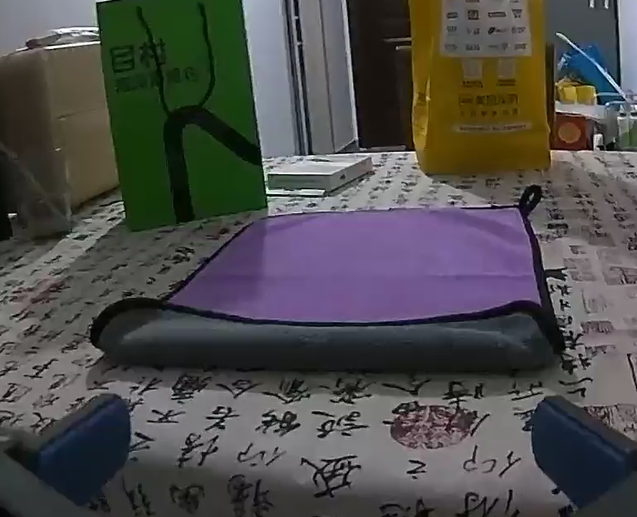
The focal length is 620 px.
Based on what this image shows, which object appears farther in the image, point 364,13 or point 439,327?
point 364,13

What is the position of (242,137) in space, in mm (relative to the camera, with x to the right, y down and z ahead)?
(-88, -138, 693)

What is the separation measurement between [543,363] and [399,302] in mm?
122

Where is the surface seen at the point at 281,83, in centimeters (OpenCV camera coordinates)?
(-23.1, -106.6, 365.7)

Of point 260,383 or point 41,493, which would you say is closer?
point 41,493

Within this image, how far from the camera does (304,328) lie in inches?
14.56

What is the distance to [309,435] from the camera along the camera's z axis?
0.968 ft

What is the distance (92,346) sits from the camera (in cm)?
41.0

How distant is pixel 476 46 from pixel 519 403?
0.548 metres

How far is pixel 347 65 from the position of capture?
4.853 meters

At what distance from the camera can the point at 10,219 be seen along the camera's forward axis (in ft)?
2.537

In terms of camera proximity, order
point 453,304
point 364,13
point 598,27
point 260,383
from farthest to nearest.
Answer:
point 364,13
point 598,27
point 453,304
point 260,383

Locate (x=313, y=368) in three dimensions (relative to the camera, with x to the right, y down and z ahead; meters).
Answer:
(-0.003, 0.064, 0.355)

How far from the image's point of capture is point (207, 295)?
47.2cm

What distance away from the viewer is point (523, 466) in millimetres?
249

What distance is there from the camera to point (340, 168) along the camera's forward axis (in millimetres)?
784

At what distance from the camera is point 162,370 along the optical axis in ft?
1.223

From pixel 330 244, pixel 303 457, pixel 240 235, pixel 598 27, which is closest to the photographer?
pixel 303 457

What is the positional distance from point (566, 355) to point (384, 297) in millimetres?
141

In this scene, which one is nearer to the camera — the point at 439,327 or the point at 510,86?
the point at 439,327

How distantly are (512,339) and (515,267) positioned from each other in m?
0.147

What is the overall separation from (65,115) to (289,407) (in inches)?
23.78

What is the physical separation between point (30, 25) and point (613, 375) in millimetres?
3735
